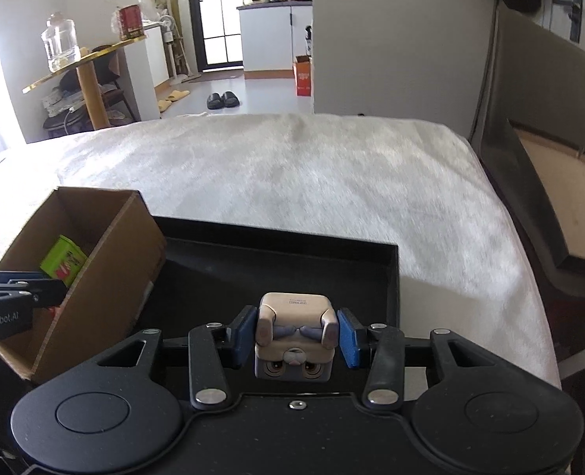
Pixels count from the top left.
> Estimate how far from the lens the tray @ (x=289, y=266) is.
It's about 30.8 centimeters away.
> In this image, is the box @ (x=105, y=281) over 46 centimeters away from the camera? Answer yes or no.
no
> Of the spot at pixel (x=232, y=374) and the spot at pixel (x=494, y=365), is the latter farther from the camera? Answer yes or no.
no
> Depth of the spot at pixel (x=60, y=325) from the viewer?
I'd say 16.1 centimeters.
